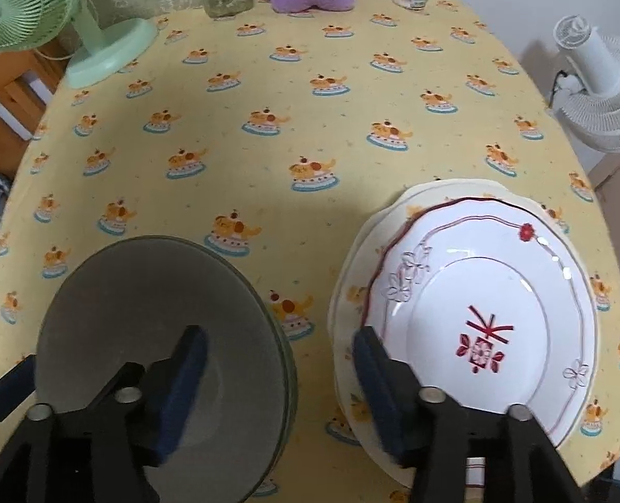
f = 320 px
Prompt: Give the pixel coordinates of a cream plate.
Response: <347, 311>

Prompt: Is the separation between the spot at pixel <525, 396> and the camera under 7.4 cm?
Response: no

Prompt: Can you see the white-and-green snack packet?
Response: no

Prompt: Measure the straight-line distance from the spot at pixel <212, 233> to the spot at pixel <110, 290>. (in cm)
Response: 12.2 cm

